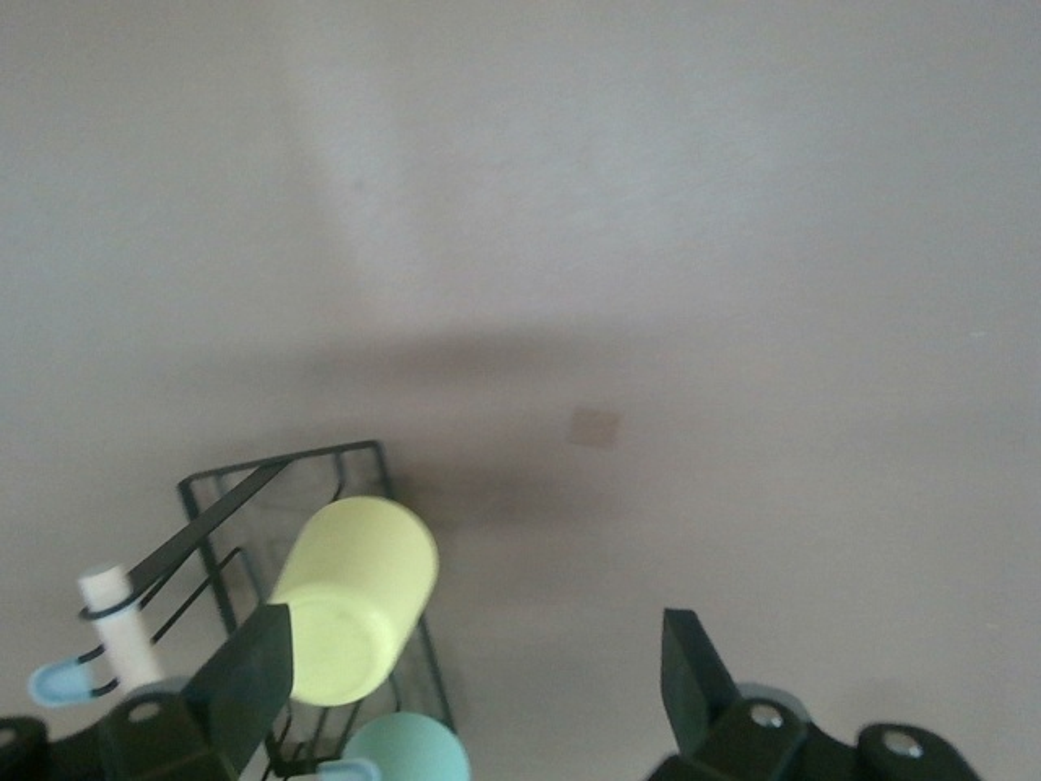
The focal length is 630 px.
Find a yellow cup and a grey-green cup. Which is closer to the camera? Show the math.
Yellow cup: at (350, 599), depth ≈ 26.0 cm
Grey-green cup: at (405, 752), depth ≈ 33.5 cm
Depths: 26.0 < 33.5
Closer to the camera: yellow cup
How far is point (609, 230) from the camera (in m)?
0.369
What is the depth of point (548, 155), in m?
0.361
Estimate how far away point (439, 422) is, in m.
0.395
